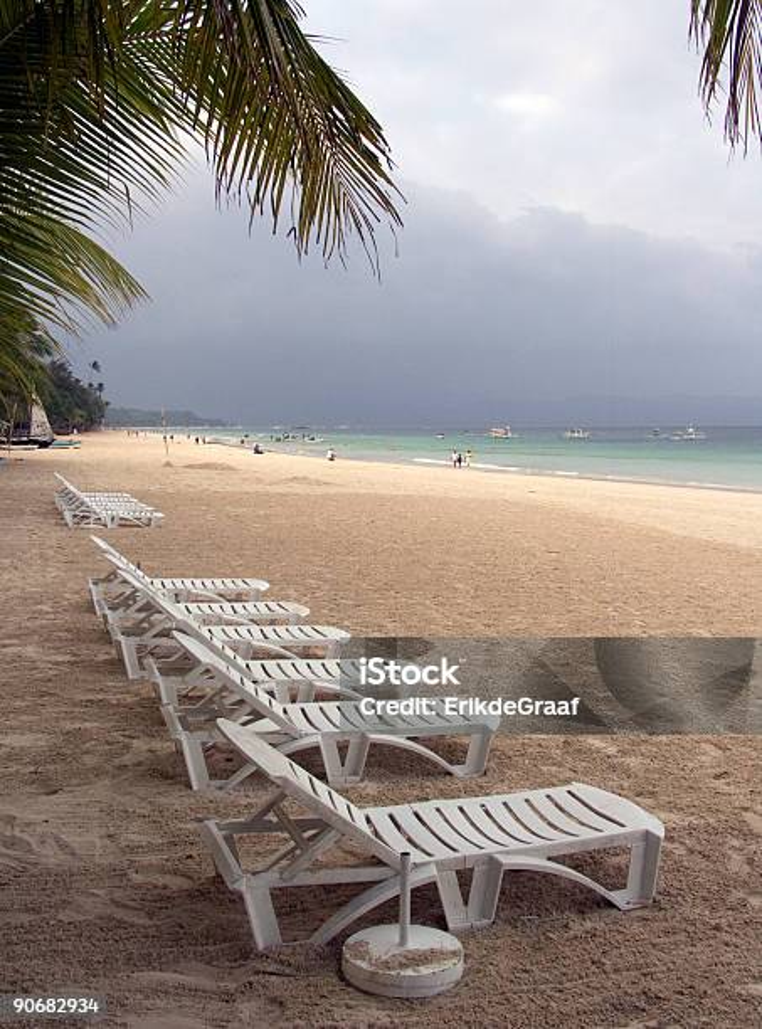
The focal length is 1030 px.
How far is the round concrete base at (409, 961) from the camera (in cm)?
243.9
